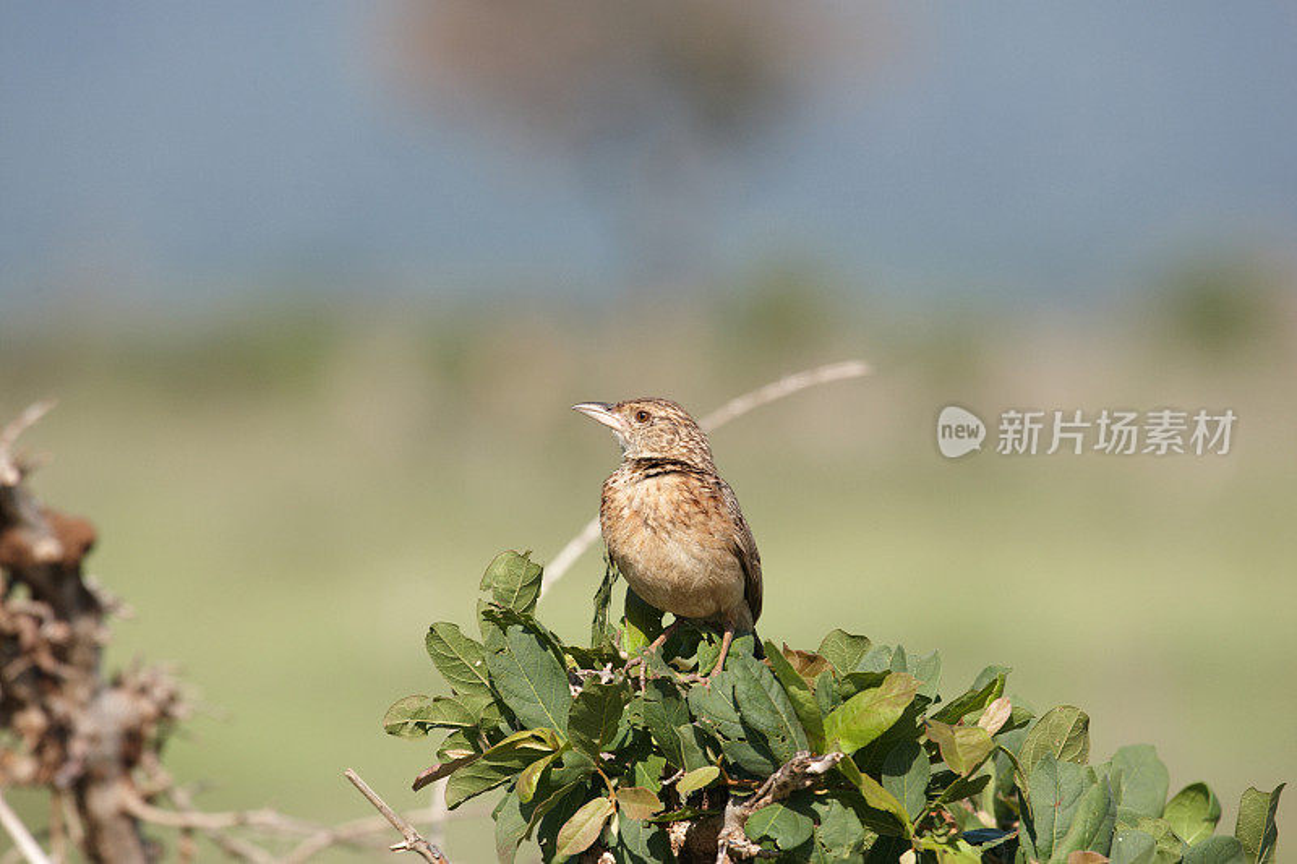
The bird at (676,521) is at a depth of 98.0 cm.
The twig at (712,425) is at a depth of 94.7 cm.
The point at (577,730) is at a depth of 72.0 cm.
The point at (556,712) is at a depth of 73.4 cm.
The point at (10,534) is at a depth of 85.0 cm.
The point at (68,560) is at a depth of 85.9 cm.
